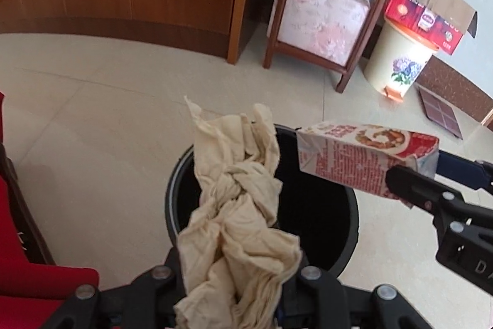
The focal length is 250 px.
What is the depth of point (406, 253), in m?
0.53
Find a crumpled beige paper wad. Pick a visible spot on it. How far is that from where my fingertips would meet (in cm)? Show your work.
Where the fingertips would meet: pixel (233, 227), depth ≈ 13.1 cm
Crumpled beige paper wad: pixel (237, 235), depth ≈ 8.9 cm
Ahead = object depth − fingertip depth = 8.9 − 13.1 = -4.2 cm
Right of the fingertips ≈ 0.1 cm
Down from the fingertips ≈ -0.8 cm
Straight-line distance = √(ahead² + right² + down²) = √((-4.2)² + 0.1² + (-0.8)²) = 4.3 cm
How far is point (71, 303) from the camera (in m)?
0.06
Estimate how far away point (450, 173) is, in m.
0.14
